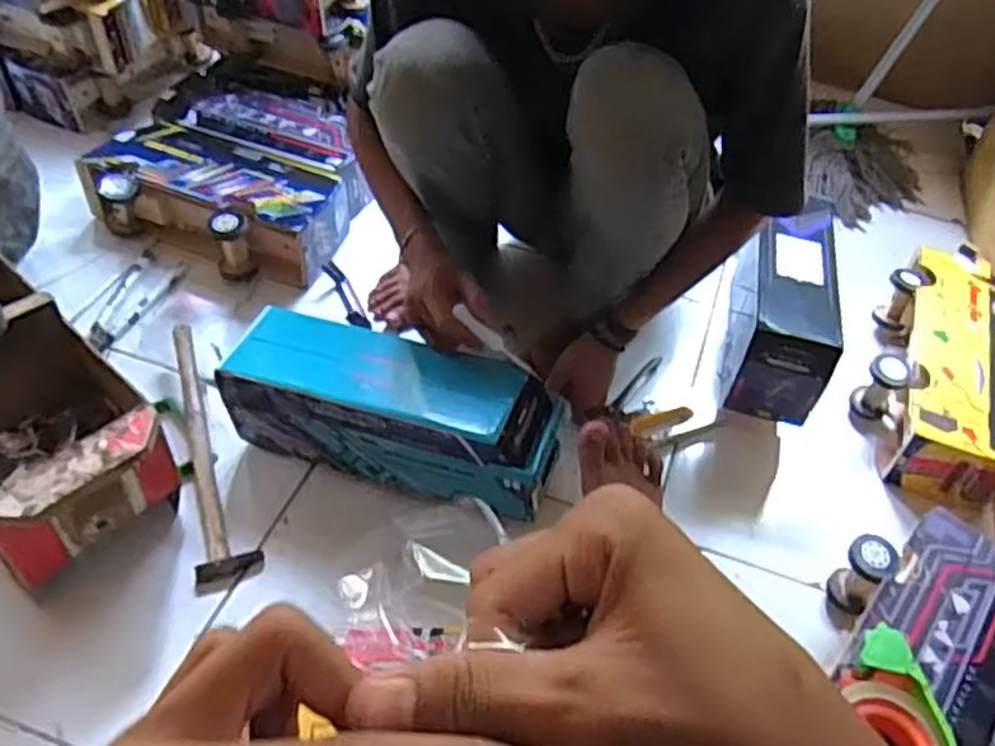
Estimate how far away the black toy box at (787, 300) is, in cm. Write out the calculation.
Edges: (810, 200), (779, 422)
Actual span parallel to the image plane ≈ 29.2 cm
Apparent span = √((810 - 779)² + (422 - 200)²) = 224 px
Focal length ≈ 800 px
Distance = focal length × actual span / apparent span = 800 × 29.2 / 224 = 104.3 cm
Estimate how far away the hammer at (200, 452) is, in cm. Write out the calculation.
Edges: (185, 323), (209, 592)
Actual span parallel to the image plane ≈ 30.9 cm
Apparent span = √((209 - 185)² + (592 - 323)²) = 270 px
Distance = focal length × actual span / apparent span = 800 × 30.9 / 270 = 91.6 cm
